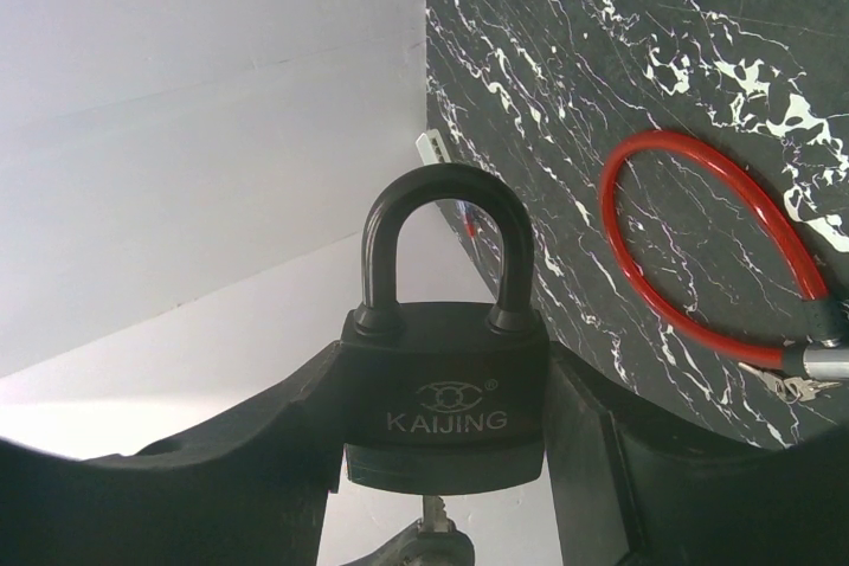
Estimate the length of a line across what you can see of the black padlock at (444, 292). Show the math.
Real size ≈ 8.8 cm
Endpoints: (435, 493), (451, 164)
Apparent size = √((451 - 435)² + (493 - 164)²) = 329 px
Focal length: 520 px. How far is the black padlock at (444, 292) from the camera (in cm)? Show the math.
Distance from the camera = focal length × real size / apparent size = 520 × 8.8 / 329 = 13.9 cm
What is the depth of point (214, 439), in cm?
7.9
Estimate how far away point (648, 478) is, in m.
0.066
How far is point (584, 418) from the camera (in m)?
0.096
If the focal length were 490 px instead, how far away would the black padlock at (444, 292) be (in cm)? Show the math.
Distance from the camera = focal length × real size / apparent size = 490 × 8.8 / 329 = 13.1 cm
